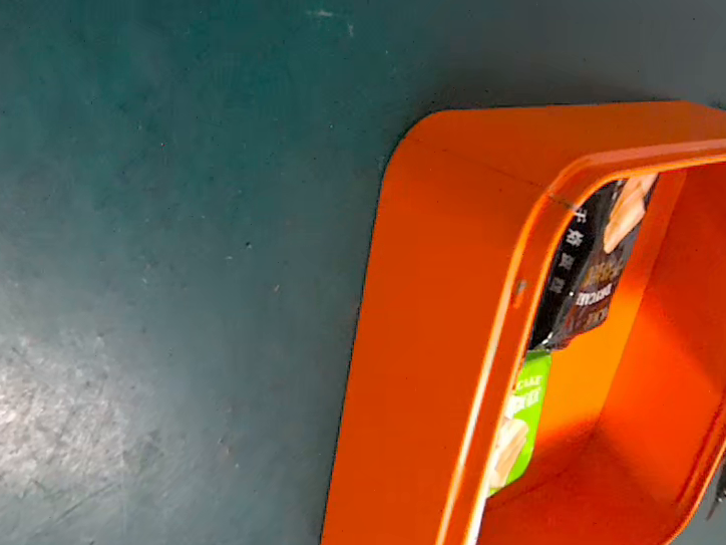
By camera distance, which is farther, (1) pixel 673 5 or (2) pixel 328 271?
(1) pixel 673 5

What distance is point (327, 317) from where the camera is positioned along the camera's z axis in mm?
216

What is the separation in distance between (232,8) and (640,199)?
155 millimetres

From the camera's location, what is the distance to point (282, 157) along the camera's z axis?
183 mm

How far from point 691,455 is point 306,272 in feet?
0.72

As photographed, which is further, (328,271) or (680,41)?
(680,41)

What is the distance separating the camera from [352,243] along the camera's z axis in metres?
0.21

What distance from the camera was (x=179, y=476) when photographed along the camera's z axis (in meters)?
0.20

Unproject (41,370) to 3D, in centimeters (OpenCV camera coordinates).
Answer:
(-8.1, 2.3, 15.7)

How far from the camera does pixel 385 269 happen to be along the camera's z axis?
0.687 ft

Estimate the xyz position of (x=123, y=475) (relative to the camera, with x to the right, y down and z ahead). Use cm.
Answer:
(-7.1, 5.6, 18.5)

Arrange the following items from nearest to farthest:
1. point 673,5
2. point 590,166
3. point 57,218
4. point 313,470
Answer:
point 57,218 < point 590,166 < point 313,470 < point 673,5

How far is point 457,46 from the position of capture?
0.21 m

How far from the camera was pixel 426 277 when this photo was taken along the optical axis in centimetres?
19.5

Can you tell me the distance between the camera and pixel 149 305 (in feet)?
0.56

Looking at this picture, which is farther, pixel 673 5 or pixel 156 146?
pixel 673 5

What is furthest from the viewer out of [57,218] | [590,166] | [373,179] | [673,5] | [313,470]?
[673,5]

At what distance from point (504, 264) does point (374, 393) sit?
0.07m

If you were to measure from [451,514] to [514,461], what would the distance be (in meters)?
0.10

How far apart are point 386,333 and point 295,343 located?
28 mm

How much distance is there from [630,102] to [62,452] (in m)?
0.23

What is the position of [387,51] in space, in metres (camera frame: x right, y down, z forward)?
(0.005, -0.056, 0.194)

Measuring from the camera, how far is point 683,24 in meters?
0.28
